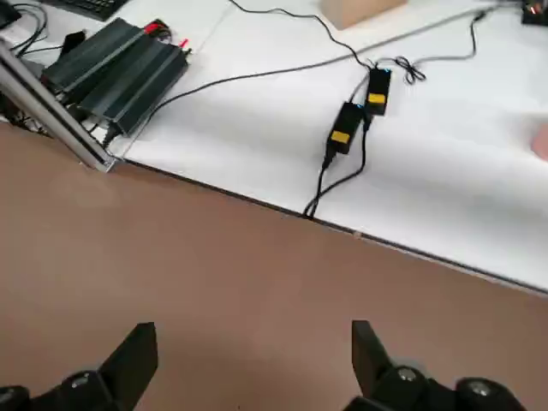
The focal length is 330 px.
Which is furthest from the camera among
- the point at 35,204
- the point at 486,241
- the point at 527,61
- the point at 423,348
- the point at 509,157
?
the point at 527,61

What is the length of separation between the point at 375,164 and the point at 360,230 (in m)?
0.141

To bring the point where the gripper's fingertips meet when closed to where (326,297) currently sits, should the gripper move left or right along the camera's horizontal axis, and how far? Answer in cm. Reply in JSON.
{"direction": "right", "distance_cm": 8.9}

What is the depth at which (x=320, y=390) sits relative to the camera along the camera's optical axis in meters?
0.459

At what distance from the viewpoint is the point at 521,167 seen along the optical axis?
0.590 meters

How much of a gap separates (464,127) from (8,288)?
0.899m

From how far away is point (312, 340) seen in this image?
1.612 ft

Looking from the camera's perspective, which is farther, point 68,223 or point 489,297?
point 68,223

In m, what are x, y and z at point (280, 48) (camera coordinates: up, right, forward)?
(0.394, 0.013, 0.820)

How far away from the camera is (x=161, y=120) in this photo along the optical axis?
745 mm

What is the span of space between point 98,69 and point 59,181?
0.276 metres

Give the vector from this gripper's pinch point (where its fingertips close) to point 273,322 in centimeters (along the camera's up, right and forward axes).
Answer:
(-12.3, 0.6, 35.4)

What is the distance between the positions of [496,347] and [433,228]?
0.192 m

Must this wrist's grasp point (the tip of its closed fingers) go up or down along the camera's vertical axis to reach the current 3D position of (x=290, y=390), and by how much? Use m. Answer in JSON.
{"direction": "down", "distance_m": 0.204}

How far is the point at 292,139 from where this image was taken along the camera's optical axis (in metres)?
0.678

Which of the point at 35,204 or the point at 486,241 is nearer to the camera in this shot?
the point at 486,241

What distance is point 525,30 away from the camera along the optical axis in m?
0.750

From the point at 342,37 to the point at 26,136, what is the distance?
2.575 feet

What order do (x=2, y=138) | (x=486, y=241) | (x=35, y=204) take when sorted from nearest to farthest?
(x=486, y=241) → (x=35, y=204) → (x=2, y=138)

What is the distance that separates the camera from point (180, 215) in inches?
24.28

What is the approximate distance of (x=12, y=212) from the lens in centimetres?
66.0

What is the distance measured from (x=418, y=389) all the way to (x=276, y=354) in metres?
0.434

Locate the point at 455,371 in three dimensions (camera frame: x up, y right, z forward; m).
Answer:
(-0.226, 0.247, 0.452)

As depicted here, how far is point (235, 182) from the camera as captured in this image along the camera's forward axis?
643 millimetres

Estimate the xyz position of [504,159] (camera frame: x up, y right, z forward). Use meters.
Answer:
(0.086, 0.420, 0.601)

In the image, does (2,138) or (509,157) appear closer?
(509,157)

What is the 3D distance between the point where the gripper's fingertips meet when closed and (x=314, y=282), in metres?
0.388
